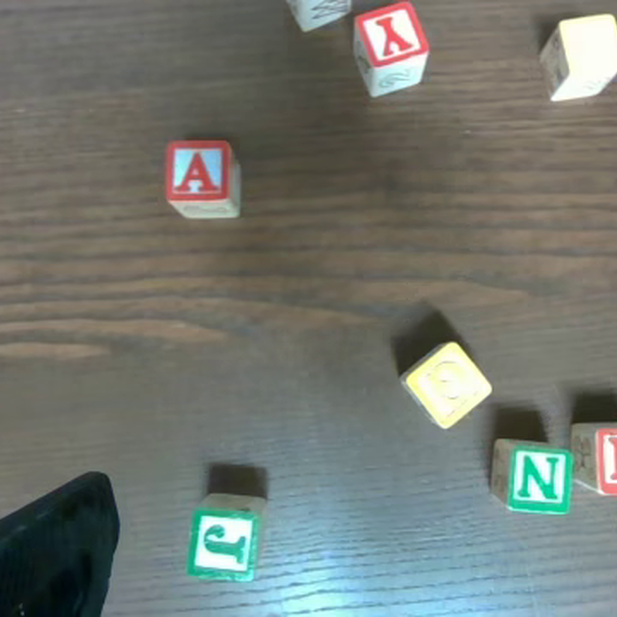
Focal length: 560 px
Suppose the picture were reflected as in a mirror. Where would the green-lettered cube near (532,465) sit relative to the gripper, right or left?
Left.
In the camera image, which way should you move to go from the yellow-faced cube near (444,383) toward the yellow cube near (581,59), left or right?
Right.
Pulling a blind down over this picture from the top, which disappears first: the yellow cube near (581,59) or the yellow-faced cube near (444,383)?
The yellow cube.
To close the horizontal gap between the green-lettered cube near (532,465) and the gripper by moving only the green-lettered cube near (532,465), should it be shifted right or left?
Left.
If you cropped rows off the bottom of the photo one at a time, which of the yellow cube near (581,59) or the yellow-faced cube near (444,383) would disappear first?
The yellow-faced cube.
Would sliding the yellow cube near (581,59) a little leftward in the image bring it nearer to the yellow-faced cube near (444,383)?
Yes.
